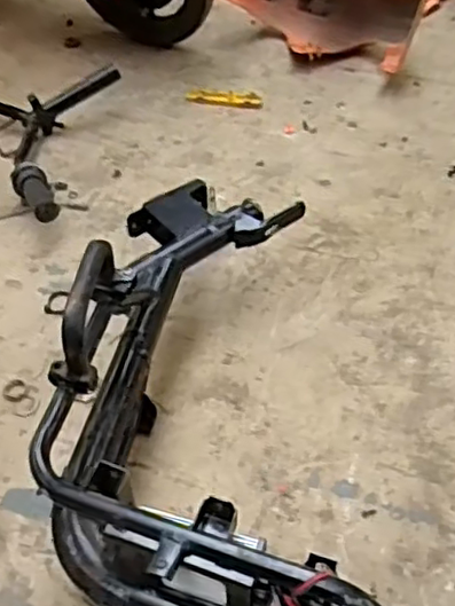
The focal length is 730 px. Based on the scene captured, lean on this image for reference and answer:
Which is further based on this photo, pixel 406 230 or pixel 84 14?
pixel 84 14

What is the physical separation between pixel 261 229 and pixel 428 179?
0.432m

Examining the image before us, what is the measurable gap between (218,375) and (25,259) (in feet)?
1.298

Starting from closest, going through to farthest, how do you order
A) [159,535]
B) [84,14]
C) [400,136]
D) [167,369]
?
[159,535]
[167,369]
[400,136]
[84,14]

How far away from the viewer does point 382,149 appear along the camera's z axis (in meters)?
1.316

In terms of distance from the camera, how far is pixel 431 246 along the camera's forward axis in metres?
1.130

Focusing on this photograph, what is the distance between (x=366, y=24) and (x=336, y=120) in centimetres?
35.0

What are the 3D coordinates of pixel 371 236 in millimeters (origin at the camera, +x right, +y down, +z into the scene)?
(226, -102, 1156)

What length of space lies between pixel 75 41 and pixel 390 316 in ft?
3.386

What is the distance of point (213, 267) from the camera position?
1110 millimetres

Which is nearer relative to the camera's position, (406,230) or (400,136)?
(406,230)

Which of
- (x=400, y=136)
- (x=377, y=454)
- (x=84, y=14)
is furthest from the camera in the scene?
(x=84, y=14)

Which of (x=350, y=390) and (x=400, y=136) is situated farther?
(x=400, y=136)

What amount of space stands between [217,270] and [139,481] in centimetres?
38.3

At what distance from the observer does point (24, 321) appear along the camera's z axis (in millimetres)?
1059

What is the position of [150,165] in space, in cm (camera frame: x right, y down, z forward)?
(-13.5, -24.0, 131.2)

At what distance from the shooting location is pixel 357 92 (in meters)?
1.459

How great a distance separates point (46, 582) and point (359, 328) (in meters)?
0.528

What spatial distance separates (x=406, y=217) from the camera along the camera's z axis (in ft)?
3.890

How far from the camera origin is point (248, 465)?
32.82 inches

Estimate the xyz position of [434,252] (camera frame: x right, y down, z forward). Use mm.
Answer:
(315, -75, 1119)

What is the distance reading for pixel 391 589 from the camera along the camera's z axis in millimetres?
730

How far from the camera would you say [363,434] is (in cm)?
87.8
